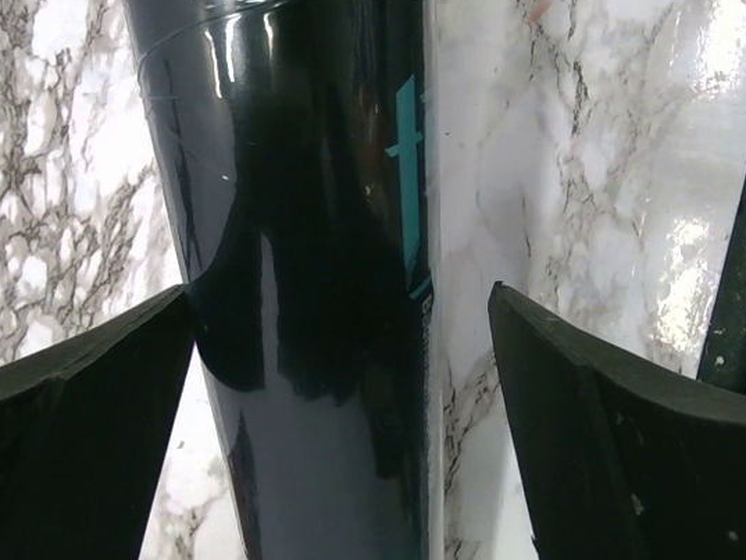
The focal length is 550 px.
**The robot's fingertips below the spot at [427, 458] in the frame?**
No.

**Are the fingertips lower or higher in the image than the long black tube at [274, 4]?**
Lower.

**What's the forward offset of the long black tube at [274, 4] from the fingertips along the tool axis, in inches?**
Approx. 0.4 in.

